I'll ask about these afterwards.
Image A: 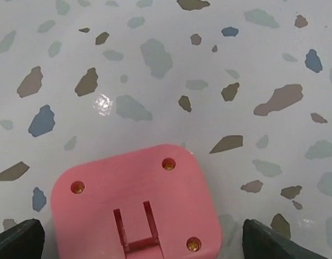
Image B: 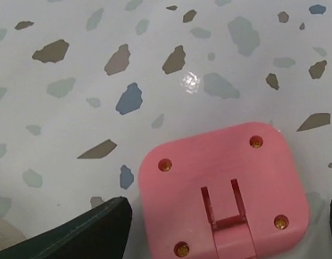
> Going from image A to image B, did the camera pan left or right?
left
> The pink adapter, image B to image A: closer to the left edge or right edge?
left edge
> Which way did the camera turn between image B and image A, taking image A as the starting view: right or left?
left
